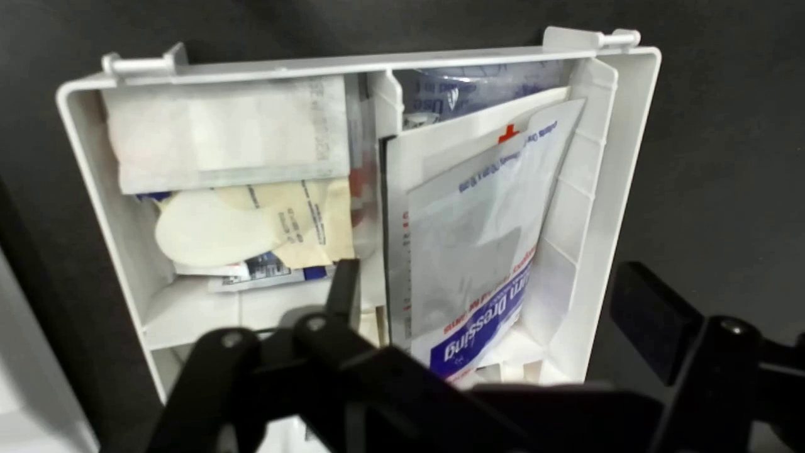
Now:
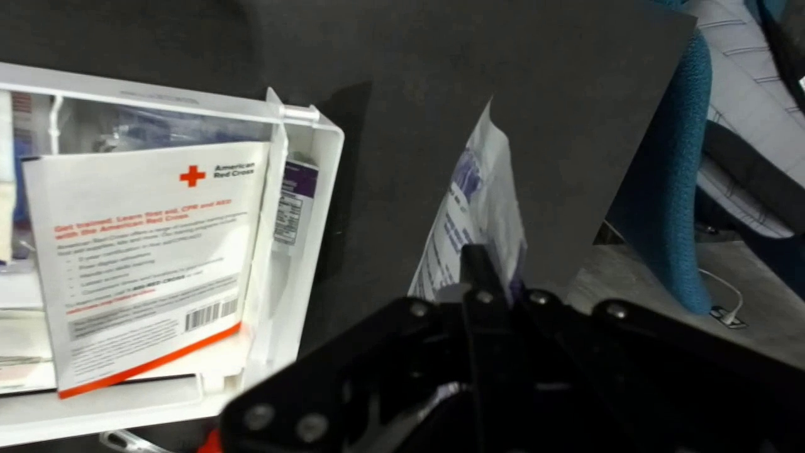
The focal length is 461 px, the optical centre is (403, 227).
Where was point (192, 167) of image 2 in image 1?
[509, 127]
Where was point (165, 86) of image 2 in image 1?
[444, 53]
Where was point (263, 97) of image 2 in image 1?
[539, 41]
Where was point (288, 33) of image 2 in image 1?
out of view
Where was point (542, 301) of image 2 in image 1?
on the gripper
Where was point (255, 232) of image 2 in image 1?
[550, 197]
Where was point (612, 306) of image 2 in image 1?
on the gripper
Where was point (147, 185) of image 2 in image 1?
[474, 154]
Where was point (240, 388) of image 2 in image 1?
[540, 377]
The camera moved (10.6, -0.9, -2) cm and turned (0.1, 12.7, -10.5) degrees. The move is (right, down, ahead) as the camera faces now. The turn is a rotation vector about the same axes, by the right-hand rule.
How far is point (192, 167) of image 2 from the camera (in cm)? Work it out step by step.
Match in image 1: (509, 127)
Lens distortion: small
With the camera's turn undone = (509, 127) rotated by (-0.1, -12.7, 10.5) degrees = (421, 142)
Disparity in x = 421 - 192 = 229 px
Pixels from centre = 421 - 403 = 18 px
Depth = (focal length * move right - pixels from centre * move ahead) / disparity = (461 * 10.6 - 18 * (-2)) / 229 = (4886.6 - (-36)) / 229 = 4922.6 / 229 = 21.5 cm
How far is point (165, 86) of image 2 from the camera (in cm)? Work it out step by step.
Match in image 1: (444, 53)
Lens distortion: small
With the camera's turn undone = (444, 53) rotated by (-0.1, -12.7, 10.5) degrees = (373, 55)
Disparity in x = 373 - 165 = 208 px
Pixels from centre = 373 - 403 = -30 px
Depth = (focal length * move right - pixels from centre * move ahead) / disparity = (461 * 10.6 - (-30) * (-2)) / 208 = (4886.6 - 60) / 208 = 4826.6 / 208 = 23.2 cm
